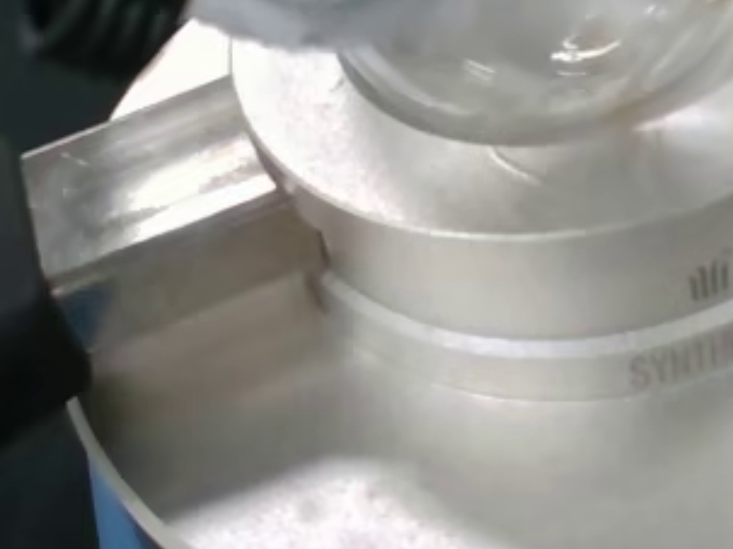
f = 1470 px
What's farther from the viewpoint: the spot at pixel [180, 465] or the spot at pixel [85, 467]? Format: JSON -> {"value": "spot at pixel [85, 467]"}
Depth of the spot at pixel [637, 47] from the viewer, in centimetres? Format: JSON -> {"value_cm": 15.2}
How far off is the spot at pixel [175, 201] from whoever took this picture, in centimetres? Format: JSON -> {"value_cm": 16.9}
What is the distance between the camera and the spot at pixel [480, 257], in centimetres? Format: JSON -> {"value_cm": 15.1}
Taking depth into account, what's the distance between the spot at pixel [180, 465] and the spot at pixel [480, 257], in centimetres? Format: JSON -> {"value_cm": 4.5}
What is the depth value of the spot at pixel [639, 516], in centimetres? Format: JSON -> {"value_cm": 15.3}
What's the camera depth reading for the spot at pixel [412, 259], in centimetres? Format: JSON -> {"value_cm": 15.5}
